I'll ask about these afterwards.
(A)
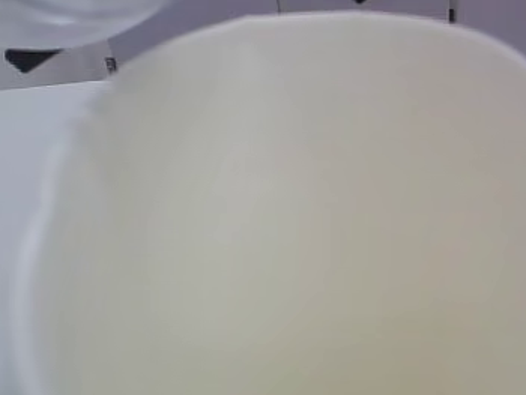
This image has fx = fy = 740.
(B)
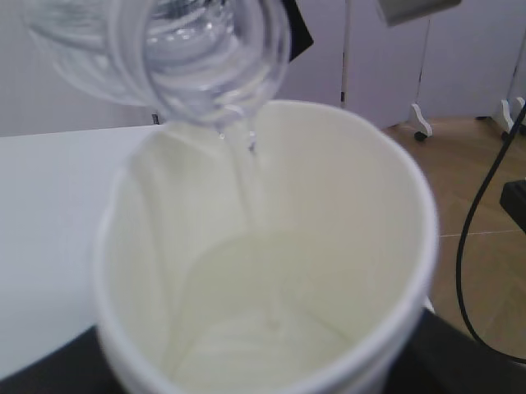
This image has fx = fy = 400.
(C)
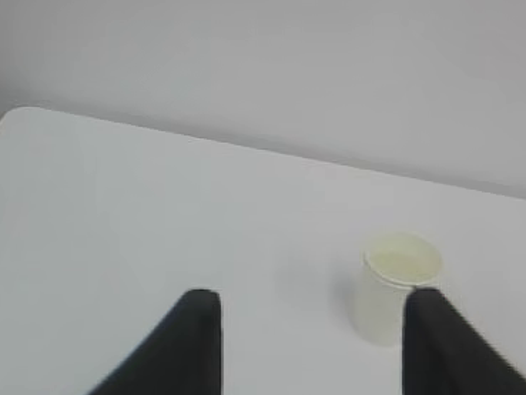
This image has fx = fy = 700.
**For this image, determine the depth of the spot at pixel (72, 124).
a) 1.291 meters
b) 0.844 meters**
b

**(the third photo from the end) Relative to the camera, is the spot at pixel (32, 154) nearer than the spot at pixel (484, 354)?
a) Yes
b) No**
b

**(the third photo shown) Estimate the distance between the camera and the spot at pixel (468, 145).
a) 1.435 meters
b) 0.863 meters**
b

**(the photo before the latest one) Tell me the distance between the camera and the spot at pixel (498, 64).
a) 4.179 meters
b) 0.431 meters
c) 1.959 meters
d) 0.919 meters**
c

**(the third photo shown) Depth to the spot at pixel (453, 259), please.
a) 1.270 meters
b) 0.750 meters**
b

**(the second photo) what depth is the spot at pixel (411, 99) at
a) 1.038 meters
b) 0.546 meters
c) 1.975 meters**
c

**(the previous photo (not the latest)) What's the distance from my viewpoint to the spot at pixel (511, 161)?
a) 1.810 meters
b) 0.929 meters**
a

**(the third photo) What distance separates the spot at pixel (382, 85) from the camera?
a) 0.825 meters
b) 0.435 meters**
a

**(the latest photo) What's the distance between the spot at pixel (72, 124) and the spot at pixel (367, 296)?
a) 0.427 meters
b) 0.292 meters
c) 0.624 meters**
a

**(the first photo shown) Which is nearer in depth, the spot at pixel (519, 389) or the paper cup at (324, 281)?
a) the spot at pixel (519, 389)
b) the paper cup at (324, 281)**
a

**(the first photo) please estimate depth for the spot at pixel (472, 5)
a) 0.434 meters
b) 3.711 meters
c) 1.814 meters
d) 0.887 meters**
c

